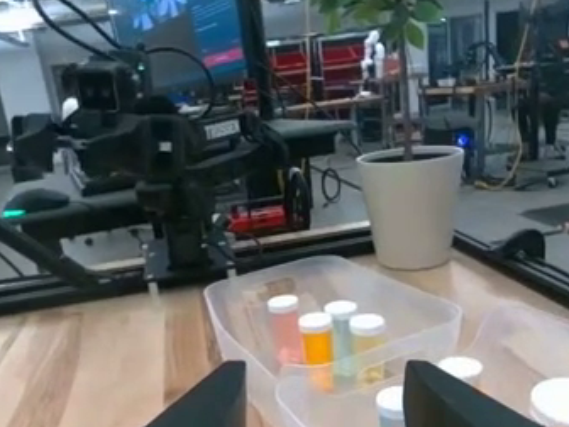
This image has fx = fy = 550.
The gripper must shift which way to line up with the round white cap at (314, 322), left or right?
Right
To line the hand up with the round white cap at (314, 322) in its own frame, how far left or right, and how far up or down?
3.5 centimeters to the right / 13.3 centimeters down
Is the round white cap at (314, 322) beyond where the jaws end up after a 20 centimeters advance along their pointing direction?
Yes
